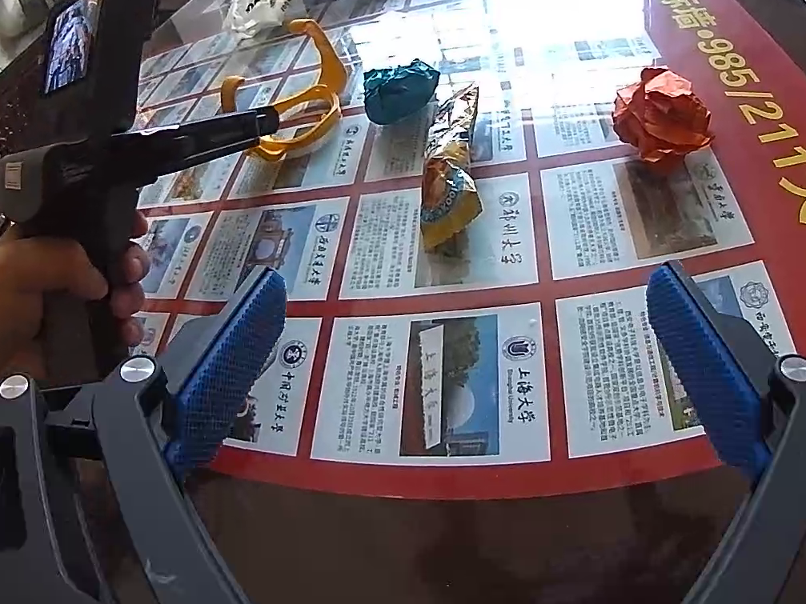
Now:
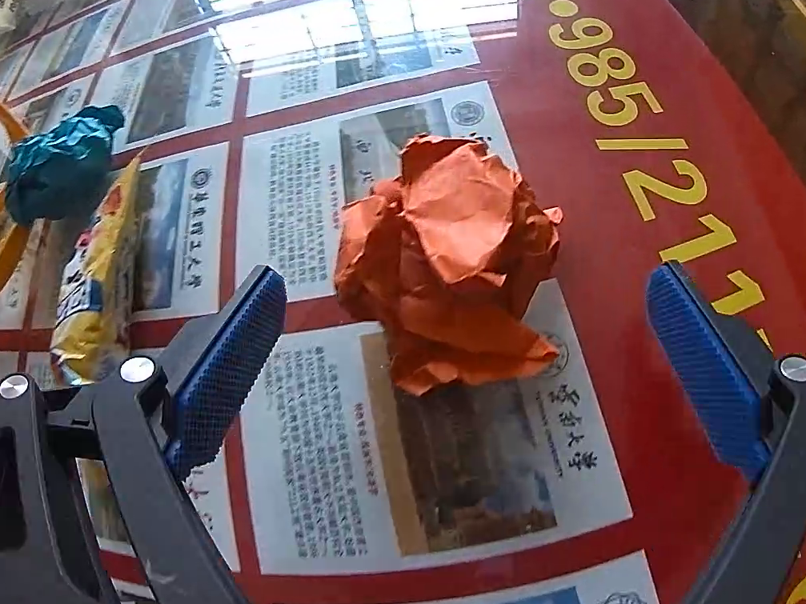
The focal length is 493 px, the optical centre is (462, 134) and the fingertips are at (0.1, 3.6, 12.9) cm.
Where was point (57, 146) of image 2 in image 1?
[411, 70]
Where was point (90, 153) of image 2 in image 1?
[433, 79]
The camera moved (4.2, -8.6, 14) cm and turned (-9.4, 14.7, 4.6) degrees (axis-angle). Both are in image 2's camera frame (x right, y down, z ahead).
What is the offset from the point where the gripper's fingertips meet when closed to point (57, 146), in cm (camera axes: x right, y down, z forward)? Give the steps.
In image 1: (411, 70)
Lens distortion: too large to triangulate
Depth by eye ≈ 13.9 cm
Right of the camera ≈ -15.3 cm
Down from the camera ≈ 0.5 cm
Offset = (right, down, depth) - fingertips = (-15.3, 0.5, 13.9) - (0.1, 3.6, 12.9) = (-15.4, -3.1, 1.0) cm
Would closing now pinch that exact spot? no
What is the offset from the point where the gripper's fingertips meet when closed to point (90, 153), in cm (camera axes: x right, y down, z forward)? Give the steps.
In image 1: (433, 79)
Lens distortion: too large to triangulate
Depth by eye ≈ 14.9 cm
Right of the camera ≈ -14.3 cm
Down from the camera ≈ 0.7 cm
Offset = (right, down, depth) - fingertips = (-14.3, 0.7, 14.9) - (0.1, 3.6, 12.9) = (-14.4, -2.9, 2.0) cm
Would closing now pinch that exact spot? no
